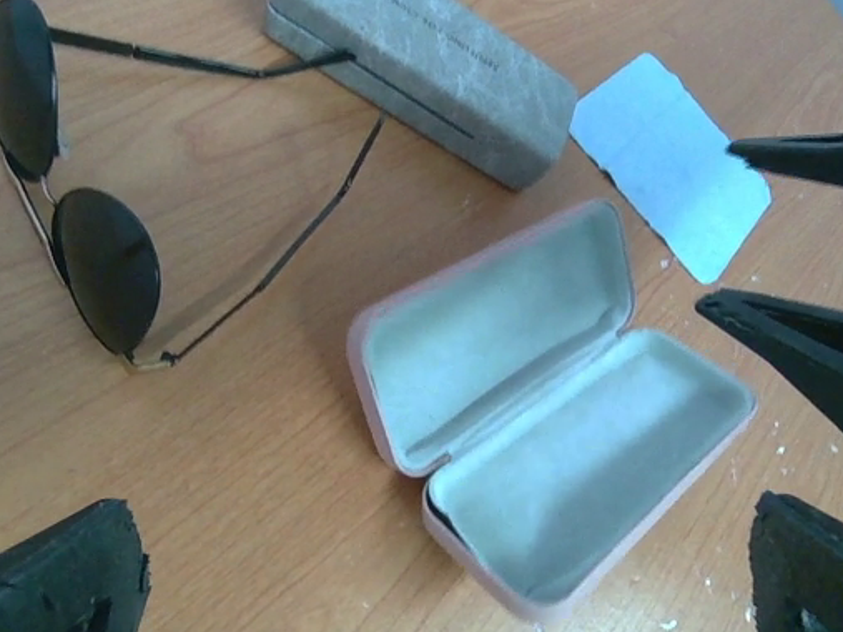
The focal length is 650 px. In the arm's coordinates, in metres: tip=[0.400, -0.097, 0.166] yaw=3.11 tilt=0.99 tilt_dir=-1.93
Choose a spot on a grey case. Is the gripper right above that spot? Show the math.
Grey case: at (433, 65)
Going straight down, the gripper lands at: (245, 596)
Offset right in the picture ≈ 0.050 m
Offset up in the picture ≈ 0.233 m
Picture right, in the arm's axes = (cos(yaw), sin(yaw)) = (cos(3.11), sin(3.11)) = (-1.000, 0.032)
Picture up, in the arm's axes = (-sin(yaw), cos(yaw)) = (-0.032, -1.000)
Move = offset right × picture right + offset up × picture up = 0.050 × (-1.000, 0.032) + 0.233 × (-0.032, -1.000) = (-0.057, -0.231) m
New position = tip + move = (0.400, -0.097) + (-0.057, -0.231) = (0.343, -0.328) m
Length of the move = √((-0.057)² + (-0.231)²) = 0.238 m
Lined up (within 0.02 m)? 0.238 ≥ 0.02, so no
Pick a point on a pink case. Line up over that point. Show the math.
Pink case: at (556, 424)
Going straight down, the gripper lands at: (245, 596)
Offset right in the picture ≈ 0.122 m
Offset up in the picture ≈ 0.072 m
Picture right, in the arm's axes = (cos(yaw), sin(yaw)) = (cos(3.11), sin(3.11)) = (-1.000, 0.032)
Picture up, in the arm's axes = (-sin(yaw), cos(yaw)) = (-0.032, -1.000)
Move = offset right × picture right + offset up × picture up = 0.122 × (-1.000, 0.032) + 0.072 × (-0.032, -1.000) = (-0.124, -0.068) m
New position = tip + move = (0.400, -0.097) + (-0.124, -0.068) = (0.276, -0.165) m
Length of the move = √((-0.124)² + (-0.068)²) = 0.141 m
Lined up already (within 0.02 m)? 0.141 ≥ 0.02, so no
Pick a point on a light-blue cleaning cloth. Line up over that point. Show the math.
Light-blue cleaning cloth: at (640, 125)
Going straight down, the gripper lands at: (245, 596)
Offset right in the picture ≈ 0.219 m
Offset up in the picture ≈ 0.291 m
Picture right, in the arm's axes = (cos(yaw), sin(yaw)) = (cos(3.11), sin(3.11)) = (-1.000, 0.032)
Picture up, in the arm's axes = (-sin(yaw), cos(yaw)) = (-0.032, -1.000)
Move = offset right × picture right + offset up × picture up = 0.219 × (-1.000, 0.032) + 0.291 × (-0.032, -1.000) = (-0.228, -0.284) m
New position = tip + move = (0.400, -0.097) + (-0.228, -0.284) = (0.172, -0.381) m
Length of the move = √((-0.228)² + (-0.284)²) = 0.364 m
Lined up already (within 0.02 m)? 0.364 ≥ 0.02, so no
